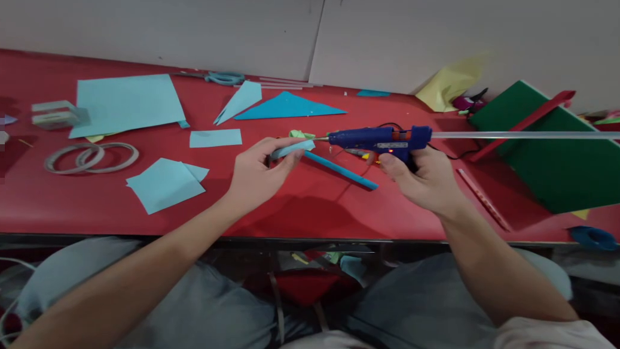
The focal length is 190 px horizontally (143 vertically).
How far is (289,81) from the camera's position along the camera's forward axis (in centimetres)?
60.1

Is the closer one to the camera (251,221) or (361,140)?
(361,140)

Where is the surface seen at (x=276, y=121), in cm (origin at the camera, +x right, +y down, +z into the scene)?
(-8.7, -18.0, 48.5)

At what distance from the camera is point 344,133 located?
0.704ft

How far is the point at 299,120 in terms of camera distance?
19.66 inches

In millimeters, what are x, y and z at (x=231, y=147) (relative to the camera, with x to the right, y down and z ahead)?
(-172, -77, 407)

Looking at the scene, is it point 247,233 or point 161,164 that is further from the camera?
point 161,164

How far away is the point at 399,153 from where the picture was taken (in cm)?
21.7

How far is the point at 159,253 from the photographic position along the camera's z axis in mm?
190

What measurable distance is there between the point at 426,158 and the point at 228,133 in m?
0.398

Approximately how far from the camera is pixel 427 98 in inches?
24.41

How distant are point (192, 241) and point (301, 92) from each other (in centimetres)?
57.6

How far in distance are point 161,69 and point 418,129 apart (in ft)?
2.594

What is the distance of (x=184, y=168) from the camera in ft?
1.157

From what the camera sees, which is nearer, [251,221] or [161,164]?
[251,221]

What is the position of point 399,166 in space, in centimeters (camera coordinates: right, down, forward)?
(9.9, -1.2, 21.2)

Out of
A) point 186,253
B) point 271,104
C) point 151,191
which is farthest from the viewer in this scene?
point 271,104

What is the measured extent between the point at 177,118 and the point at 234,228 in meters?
0.366

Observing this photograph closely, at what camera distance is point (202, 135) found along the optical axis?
1.377 feet

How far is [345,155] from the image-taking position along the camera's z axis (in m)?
0.422

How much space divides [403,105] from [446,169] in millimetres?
516

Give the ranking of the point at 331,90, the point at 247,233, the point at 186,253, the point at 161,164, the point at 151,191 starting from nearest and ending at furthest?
the point at 186,253
the point at 247,233
the point at 151,191
the point at 161,164
the point at 331,90

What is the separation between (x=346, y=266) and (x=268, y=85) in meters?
1.065
